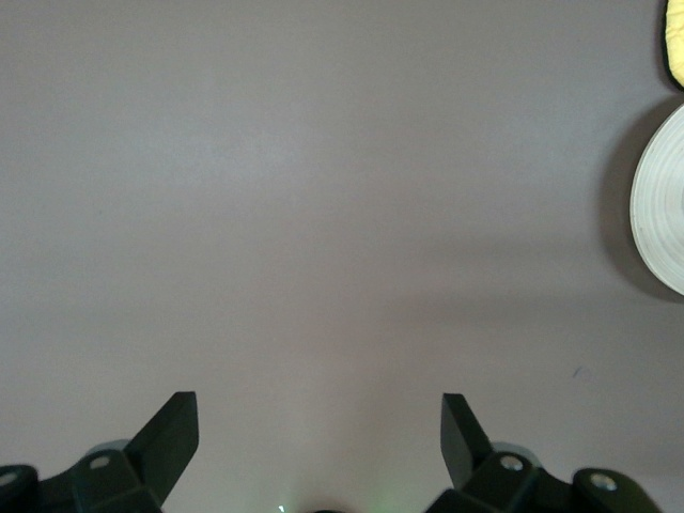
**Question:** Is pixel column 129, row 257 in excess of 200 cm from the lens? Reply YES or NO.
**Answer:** NO

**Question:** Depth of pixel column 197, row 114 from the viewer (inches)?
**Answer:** 23 in

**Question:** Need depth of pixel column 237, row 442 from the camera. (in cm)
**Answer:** 67 cm

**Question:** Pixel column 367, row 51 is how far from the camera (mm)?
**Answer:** 560 mm

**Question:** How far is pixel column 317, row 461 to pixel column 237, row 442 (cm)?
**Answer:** 13 cm

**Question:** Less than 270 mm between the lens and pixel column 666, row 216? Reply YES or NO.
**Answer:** NO

